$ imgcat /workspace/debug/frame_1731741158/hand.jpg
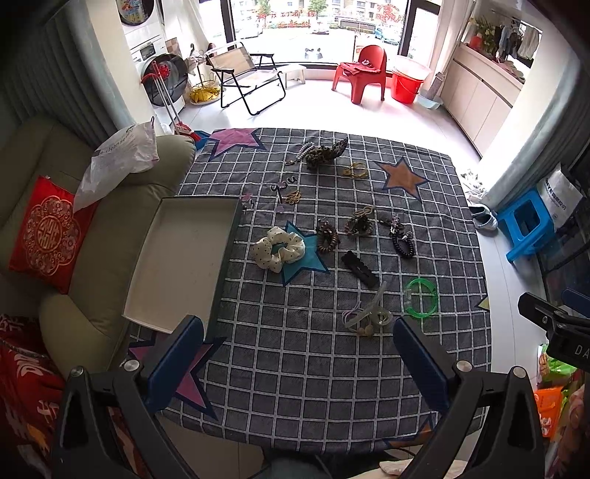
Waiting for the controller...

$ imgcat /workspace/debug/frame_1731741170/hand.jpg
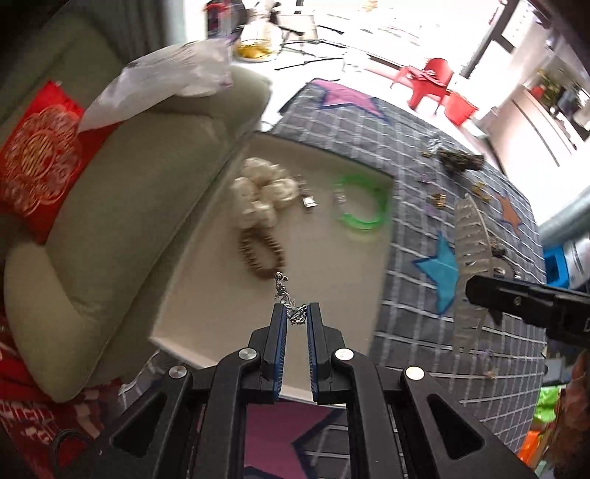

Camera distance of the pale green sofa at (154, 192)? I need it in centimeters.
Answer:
37.7
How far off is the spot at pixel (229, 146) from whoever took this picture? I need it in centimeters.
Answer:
48.7
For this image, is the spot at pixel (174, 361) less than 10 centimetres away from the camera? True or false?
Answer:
false
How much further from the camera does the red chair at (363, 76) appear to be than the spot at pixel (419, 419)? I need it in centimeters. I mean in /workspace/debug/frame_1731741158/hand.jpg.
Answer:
115.7
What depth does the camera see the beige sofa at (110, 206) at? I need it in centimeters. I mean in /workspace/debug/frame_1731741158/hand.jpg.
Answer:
62.4
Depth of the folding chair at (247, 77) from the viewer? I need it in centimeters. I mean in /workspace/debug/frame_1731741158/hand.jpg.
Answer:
145.3
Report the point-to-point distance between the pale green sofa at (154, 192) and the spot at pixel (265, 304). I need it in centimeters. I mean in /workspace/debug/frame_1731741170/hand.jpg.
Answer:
33.6
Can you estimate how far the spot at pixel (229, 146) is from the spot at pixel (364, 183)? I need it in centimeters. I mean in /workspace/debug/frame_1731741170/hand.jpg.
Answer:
35.2
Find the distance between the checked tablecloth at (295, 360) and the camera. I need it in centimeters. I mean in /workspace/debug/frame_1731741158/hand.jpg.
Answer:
35.2
